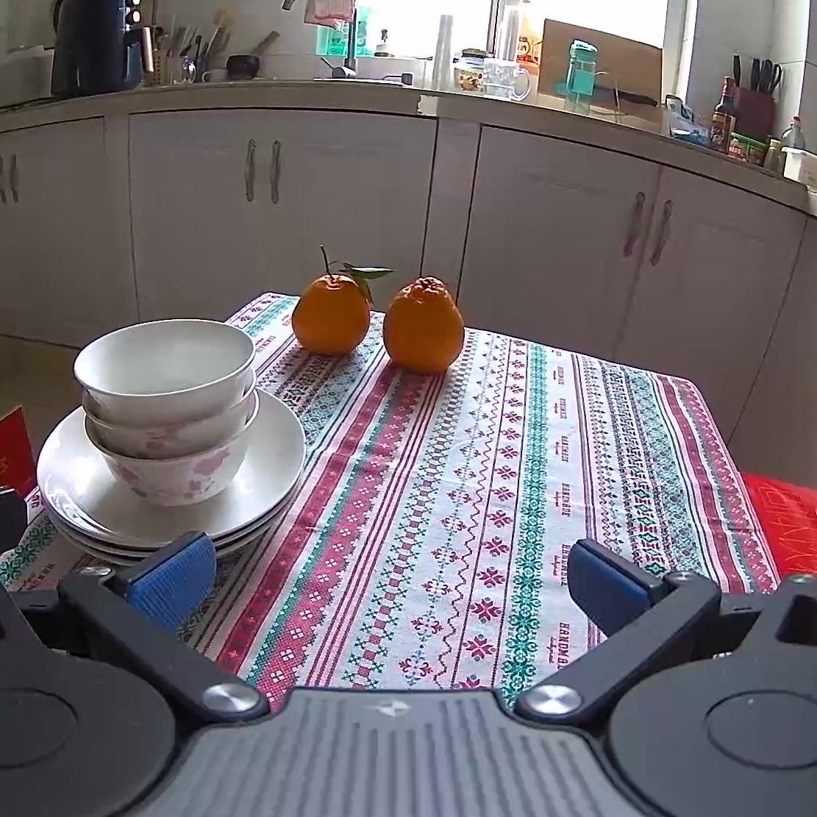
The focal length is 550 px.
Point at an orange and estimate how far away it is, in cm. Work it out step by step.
Location: (421, 325)
Opposite edges: (401, 290), (443, 370)
Size in pixels = sqrt((443 - 401)^2 + (370 - 290)^2) = 90 px
Physical size: about 8.8 cm
Depth = focal length * physical size / size in pixels = 550 * 8.8 / 90 = 53.8 cm
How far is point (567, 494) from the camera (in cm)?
40.9
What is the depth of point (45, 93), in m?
1.100
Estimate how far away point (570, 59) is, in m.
1.192
